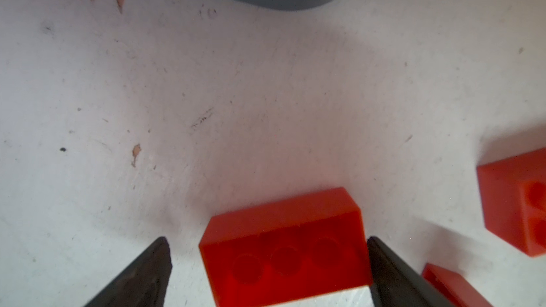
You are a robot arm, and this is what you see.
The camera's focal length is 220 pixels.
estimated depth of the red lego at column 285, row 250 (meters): 0.089
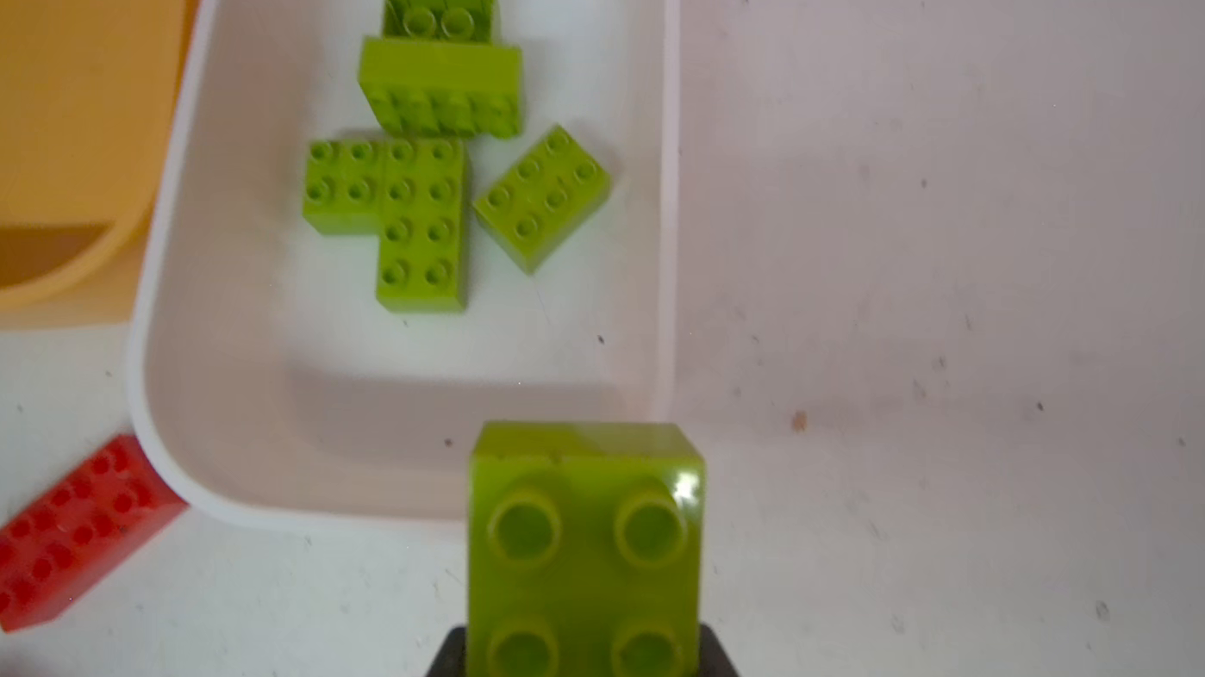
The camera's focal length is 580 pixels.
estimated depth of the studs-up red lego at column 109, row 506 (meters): 0.206
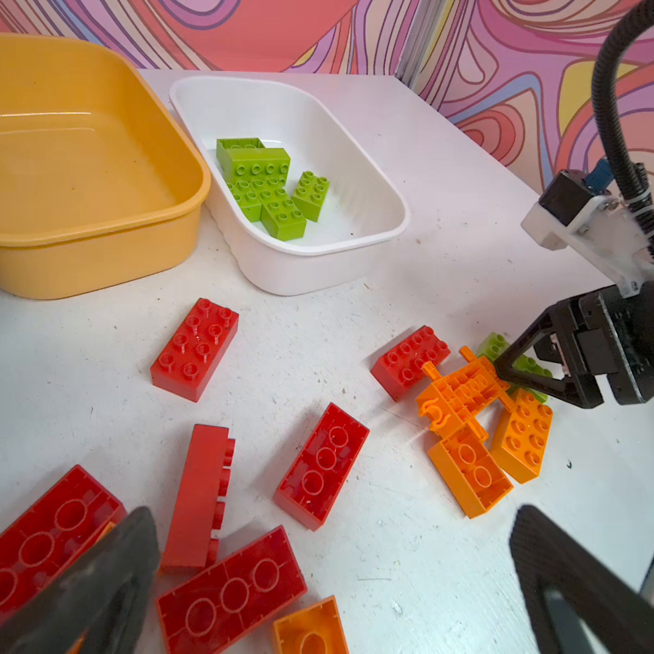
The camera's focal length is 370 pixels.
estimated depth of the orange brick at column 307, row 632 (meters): 0.174
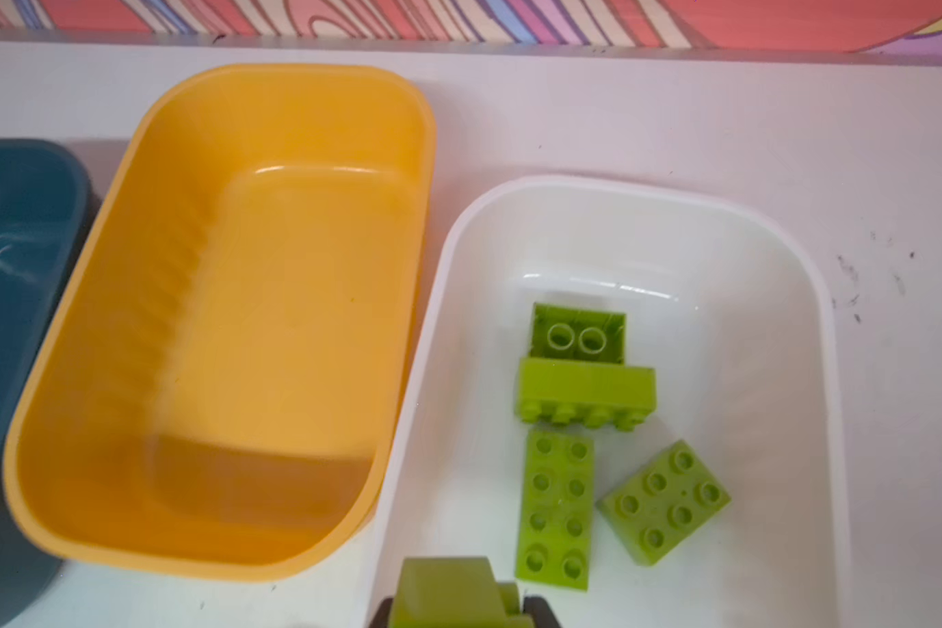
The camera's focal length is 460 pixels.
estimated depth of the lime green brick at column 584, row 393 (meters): 0.213
